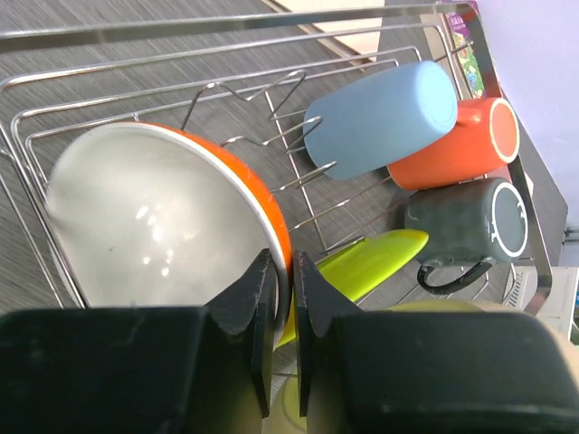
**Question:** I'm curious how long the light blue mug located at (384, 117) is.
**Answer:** 0.118 metres or so.

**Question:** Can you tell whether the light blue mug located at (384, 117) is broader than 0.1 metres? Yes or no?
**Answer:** no

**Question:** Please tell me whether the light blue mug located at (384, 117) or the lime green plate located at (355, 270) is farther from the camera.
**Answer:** The light blue mug, by depth.

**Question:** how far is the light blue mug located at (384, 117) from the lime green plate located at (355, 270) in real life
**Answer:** 0.121 metres or so.

